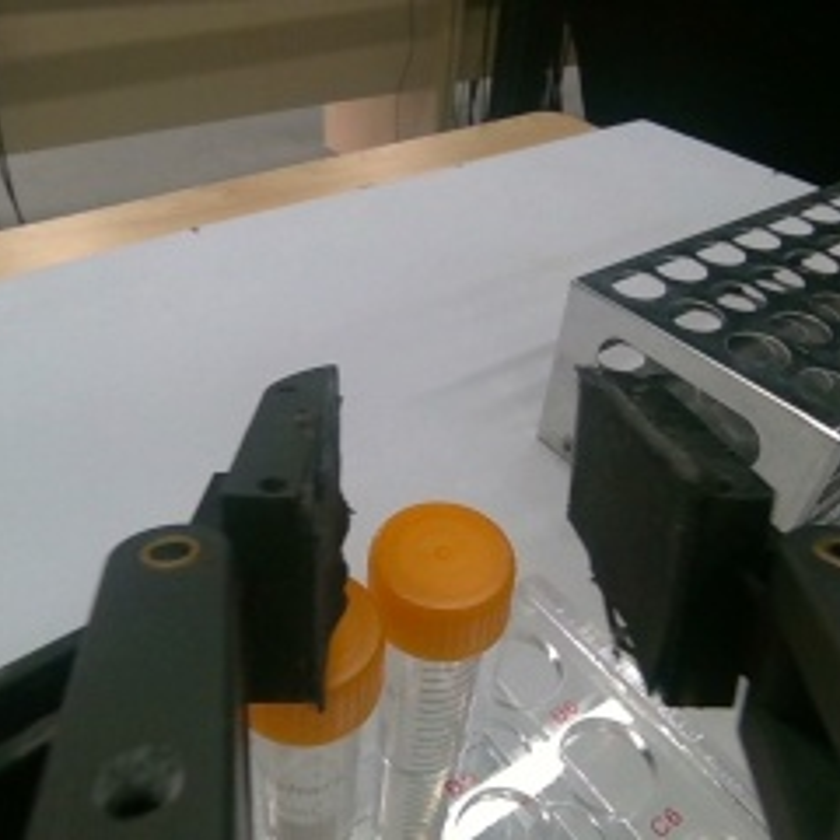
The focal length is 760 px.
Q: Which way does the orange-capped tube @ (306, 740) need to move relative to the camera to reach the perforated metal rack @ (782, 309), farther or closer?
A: Farther.
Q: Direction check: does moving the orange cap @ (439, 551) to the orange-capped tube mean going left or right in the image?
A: Left.
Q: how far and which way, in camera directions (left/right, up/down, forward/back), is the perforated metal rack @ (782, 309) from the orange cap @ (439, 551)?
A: 12.6 centimetres right / 5.5 centimetres up / 14.5 centimetres forward.
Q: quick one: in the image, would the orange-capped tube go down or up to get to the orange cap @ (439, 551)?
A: Up.
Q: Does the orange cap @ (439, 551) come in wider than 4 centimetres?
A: No.
